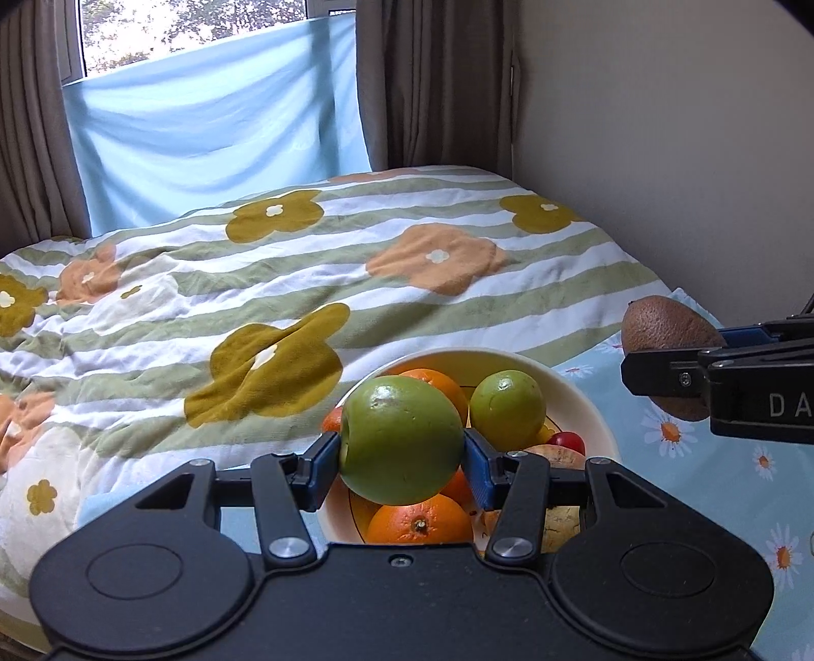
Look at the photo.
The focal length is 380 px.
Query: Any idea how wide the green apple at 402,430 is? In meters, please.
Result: Approx. 0.044 meters
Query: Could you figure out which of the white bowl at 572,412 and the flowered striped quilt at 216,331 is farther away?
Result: The flowered striped quilt
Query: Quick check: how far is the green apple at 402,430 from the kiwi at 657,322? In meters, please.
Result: Approx. 0.115 meters
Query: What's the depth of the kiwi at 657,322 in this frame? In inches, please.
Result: Approx. 5.3 inches
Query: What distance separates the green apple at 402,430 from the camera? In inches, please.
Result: Approx. 4.9 inches
